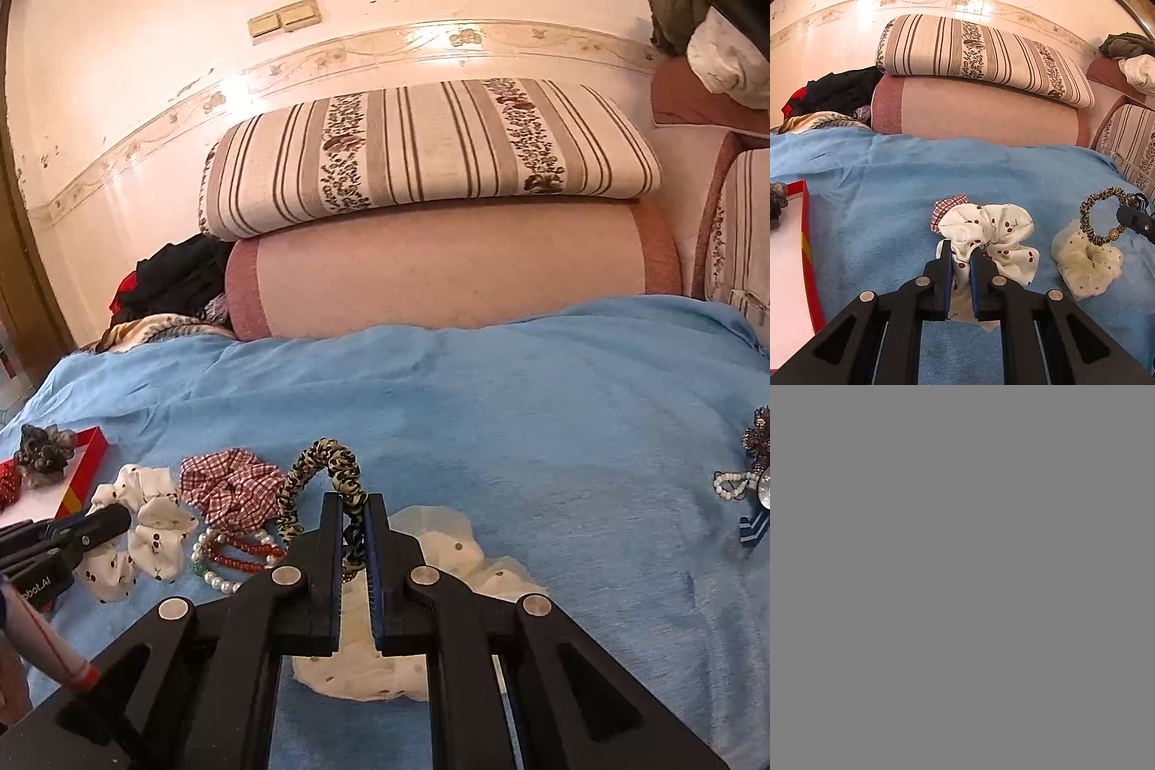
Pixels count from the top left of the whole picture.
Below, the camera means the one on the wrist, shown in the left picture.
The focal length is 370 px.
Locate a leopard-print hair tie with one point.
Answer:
(318,462)

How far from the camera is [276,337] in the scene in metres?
0.58

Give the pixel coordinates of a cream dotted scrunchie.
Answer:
(447, 568)

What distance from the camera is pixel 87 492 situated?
11.45 inches

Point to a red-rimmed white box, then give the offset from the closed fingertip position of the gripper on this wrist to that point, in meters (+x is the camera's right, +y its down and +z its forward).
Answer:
[84, 474], offset (-0.322, 0.050, 0.170)

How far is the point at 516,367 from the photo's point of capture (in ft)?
1.23

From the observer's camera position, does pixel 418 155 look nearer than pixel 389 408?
No

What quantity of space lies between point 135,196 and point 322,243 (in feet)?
2.38

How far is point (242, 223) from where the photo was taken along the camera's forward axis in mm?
501

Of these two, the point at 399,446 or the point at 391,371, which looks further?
the point at 391,371

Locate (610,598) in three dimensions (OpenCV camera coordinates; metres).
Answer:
(0.136, 0.119, 0.155)

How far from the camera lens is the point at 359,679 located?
0.12m

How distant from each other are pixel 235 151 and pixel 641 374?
2.244 ft

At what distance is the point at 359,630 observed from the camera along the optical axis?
0.14 meters

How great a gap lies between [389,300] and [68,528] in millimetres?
485

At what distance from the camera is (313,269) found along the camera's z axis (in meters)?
0.54

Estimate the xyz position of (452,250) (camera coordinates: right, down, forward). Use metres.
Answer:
(0.101, -0.193, 0.495)

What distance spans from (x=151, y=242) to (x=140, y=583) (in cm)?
97.7

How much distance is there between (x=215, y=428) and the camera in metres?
0.36

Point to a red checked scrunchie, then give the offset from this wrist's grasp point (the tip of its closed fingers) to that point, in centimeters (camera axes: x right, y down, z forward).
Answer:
(230, 485), offset (-10.6, 3.2, 12.8)
